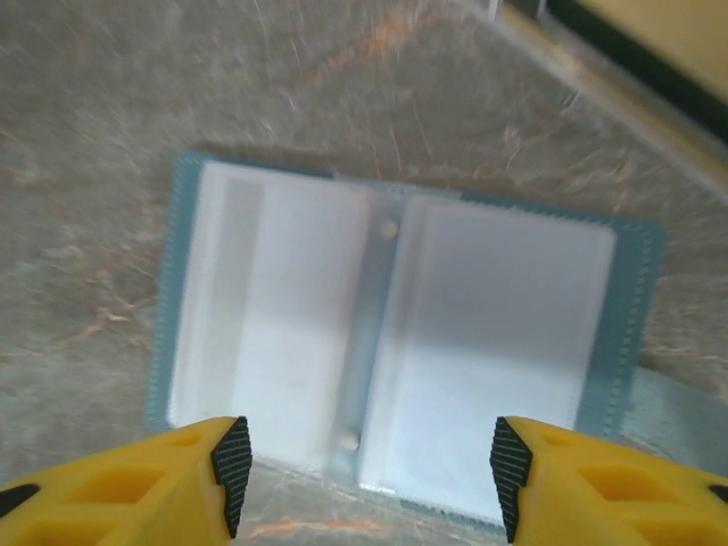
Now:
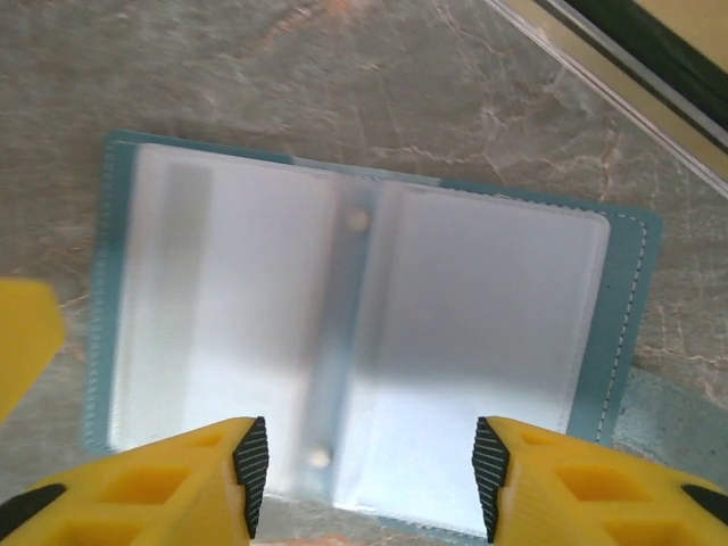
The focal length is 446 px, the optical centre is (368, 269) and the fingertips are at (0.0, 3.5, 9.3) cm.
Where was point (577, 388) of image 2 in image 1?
[585, 385]
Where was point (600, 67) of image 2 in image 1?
[611, 94]
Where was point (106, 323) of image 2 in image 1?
[169, 318]
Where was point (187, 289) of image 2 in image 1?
[239, 289]
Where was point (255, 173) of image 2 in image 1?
[300, 187]
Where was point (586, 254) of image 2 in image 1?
[595, 261]
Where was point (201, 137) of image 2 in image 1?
[258, 157]
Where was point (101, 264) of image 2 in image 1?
[168, 267]
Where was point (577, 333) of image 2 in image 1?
[586, 334]
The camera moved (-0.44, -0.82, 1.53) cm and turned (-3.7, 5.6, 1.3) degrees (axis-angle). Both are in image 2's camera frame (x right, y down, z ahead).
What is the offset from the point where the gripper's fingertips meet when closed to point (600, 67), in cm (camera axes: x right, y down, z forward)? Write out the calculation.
Same point in image 1: (611, 94)
Lens distortion: small
Corrected for the turn = (611, 94) rotated by (3.7, -5.6, -1.3) degrees = (559, 64)
Parallax in x = 559 - 600 = -41 px
Pixels from centre = 559 - 368 = 191 px
Depth = (focal length * move right - pixels from centre * move ahead) / parallax = (446 * (-0.44) - 191 * 1.53) / (-41) = (-196.24 - 292.23) / (-41) = -488.47 / (-41) = 11.9 cm
Right of the camera = (x - centre x) * depth / focal length = (600 - 368) * 11.9 / 446 = 6.2 cm
Down from the camera = (y - centre y) * depth / focal length = (67 - 269) * 11.9 / 446 = -5.4 cm
From the fingertips = (right, down, depth) - fingertips = (6.2, -5.4, 11.9) - (0.0, 3.5, 9.3) = (6.2, -8.9, 2.6) cm
Between the fingers? no
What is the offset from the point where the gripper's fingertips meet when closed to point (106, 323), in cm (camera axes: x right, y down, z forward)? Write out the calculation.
Same point in image 1: (169, 318)
Lens distortion: small
Corrected for the turn = (169, 318) rotated by (3.7, -5.6, -1.3) degrees = (116, 296)
Parallax in y = 296 - 323 = -27 px
Pixels from centre = 296 - 269 = 27 px
Depth = (focal length * move down - pixels from centre * move ahead) / parallax = (446 * (-0.82) - 27 * 1.53) / (-27) = (-365.72 - 41.31) / (-27) = -407.03 / (-27) = 15.1 cm
Right of the camera = (x - centre x) * depth / focal length = (106 - 368) * 15.1 / 446 = -8.9 cm
Down from the camera = (y - centre y) * depth / focal length = (323 - 269) * 15.1 / 446 = 1.8 cm
From the fingertips = (right, down, depth) - fingertips = (-8.9, 1.8, 15.1) - (0.0, 3.5, 9.3) = (-8.9, -1.7, 5.8) cm
Between the fingers? no
